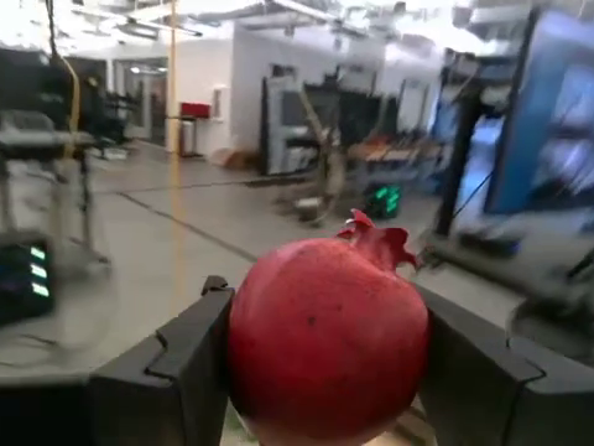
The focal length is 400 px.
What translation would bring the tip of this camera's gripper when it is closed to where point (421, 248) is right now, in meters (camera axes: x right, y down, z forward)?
(0.341, 0.051, 1.027)

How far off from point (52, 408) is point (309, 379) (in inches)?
1.96

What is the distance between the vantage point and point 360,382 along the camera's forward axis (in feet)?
0.252

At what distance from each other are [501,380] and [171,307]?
2.697 meters

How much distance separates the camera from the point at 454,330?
0.079 meters

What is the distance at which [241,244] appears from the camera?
383.4cm

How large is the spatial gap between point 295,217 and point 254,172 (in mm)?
1675

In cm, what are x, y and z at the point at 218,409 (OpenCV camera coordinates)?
(-1.6, 3.8, 8.0)

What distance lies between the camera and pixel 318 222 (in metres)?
4.790

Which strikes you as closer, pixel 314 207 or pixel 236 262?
pixel 236 262

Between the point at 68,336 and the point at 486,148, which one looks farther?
the point at 68,336

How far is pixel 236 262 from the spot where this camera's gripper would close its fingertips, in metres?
3.387

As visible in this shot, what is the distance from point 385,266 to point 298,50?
599.7 cm

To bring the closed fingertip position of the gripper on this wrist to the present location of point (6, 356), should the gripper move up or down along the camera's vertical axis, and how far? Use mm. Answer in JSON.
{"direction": "down", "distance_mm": 646}

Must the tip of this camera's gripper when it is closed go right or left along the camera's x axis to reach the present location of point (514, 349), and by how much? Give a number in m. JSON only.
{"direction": "right", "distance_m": 0.032}

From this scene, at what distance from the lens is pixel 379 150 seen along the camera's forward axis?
16.949 ft

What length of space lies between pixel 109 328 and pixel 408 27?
4.872 metres

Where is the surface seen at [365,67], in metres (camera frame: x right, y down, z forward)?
(0.910, -2.076, 5.404)

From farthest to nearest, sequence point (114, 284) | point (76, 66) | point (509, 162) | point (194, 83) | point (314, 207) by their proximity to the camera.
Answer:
point (194, 83), point (314, 207), point (114, 284), point (76, 66), point (509, 162)

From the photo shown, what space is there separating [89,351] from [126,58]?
4.544 meters

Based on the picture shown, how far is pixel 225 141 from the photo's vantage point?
612.3cm

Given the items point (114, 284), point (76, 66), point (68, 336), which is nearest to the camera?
point (68, 336)

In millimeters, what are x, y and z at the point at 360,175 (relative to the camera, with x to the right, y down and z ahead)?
(796, -601, 5114)

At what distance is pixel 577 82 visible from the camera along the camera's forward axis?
88.9 centimetres

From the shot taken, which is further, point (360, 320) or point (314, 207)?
point (314, 207)

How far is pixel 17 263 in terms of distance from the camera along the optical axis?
2165 mm

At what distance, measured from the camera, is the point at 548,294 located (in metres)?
0.872
